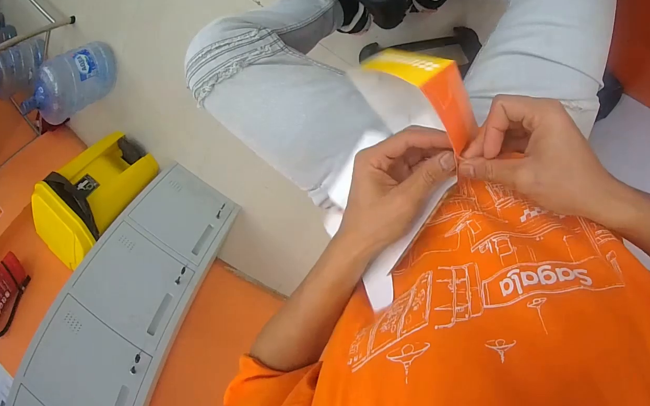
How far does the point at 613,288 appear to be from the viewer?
150mm

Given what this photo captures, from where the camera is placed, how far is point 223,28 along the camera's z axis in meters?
0.37

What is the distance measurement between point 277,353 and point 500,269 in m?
0.25

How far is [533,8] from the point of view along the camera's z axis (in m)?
0.29

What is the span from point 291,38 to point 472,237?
0.41 metres

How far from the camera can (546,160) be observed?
7.24 inches

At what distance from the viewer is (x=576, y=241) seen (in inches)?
7.90

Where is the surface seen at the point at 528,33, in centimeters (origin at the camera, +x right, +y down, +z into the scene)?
(25.3, -22.3, 31.0)

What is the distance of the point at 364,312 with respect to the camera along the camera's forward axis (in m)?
0.30

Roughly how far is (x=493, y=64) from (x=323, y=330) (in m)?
0.40

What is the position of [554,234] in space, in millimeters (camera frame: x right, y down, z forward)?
(186, 30, 214)

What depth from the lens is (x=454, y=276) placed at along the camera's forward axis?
0.24m

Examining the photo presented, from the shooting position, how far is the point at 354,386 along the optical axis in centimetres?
20.5

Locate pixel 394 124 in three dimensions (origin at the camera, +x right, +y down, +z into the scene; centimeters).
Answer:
(7.7, -8.9, 34.7)

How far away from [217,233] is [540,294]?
119.7 centimetres

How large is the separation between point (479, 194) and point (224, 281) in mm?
1583

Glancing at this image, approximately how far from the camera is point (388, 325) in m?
0.23

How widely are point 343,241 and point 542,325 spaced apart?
18.4cm
